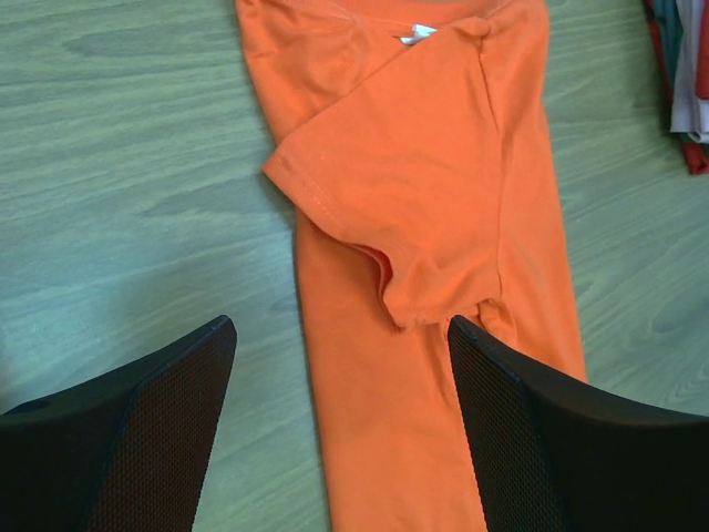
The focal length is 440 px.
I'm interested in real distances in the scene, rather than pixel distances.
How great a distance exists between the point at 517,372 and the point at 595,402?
0.019m

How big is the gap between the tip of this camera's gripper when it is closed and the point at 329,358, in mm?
122

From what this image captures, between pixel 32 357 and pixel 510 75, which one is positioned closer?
pixel 32 357

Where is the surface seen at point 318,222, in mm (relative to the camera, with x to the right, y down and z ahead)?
(-22, -28, 250)

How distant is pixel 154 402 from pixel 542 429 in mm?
78

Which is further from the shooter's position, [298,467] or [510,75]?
[510,75]

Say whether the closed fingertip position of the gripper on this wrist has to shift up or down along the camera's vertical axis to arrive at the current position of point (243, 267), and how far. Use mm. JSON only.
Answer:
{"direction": "up", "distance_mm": 21}

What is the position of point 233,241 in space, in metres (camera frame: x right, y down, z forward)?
(-0.072, -0.018, 0.251)

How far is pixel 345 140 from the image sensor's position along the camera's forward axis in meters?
0.266

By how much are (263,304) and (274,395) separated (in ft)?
0.177

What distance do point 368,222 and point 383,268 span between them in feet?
0.108

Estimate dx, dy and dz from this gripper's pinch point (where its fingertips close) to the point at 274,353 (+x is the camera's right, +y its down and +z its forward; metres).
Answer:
(-0.043, 0.030, 0.108)

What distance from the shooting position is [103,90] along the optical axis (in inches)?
9.02

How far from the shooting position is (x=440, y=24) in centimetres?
31.5

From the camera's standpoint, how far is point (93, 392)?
0.083m

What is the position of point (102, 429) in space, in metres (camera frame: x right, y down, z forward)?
(-0.044, 0.027, 0.074)

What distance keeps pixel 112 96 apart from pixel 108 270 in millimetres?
94

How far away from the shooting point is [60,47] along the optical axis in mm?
223

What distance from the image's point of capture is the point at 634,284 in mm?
389

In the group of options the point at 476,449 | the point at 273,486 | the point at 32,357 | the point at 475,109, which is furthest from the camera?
the point at 475,109

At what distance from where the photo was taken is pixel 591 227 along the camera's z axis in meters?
0.371

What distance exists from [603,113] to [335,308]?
0.311 meters

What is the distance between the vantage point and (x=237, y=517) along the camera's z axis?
24.3 cm

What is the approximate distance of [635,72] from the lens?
1.342 ft

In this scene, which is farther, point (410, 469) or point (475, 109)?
point (475, 109)

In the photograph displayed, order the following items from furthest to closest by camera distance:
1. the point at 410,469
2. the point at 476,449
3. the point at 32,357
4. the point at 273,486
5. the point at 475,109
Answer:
the point at 475,109, the point at 410,469, the point at 273,486, the point at 32,357, the point at 476,449

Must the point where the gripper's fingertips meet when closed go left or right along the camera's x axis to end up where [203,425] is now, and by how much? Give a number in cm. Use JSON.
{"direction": "left", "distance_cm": 3.7}
